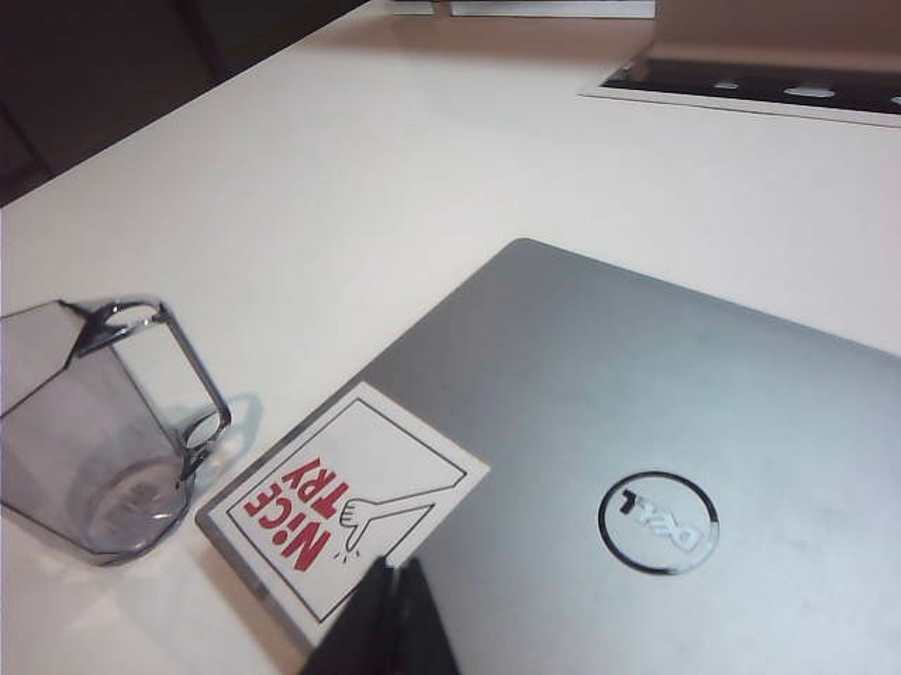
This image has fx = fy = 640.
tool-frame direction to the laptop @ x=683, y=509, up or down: down
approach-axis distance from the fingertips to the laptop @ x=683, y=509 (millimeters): 103
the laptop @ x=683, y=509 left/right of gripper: right
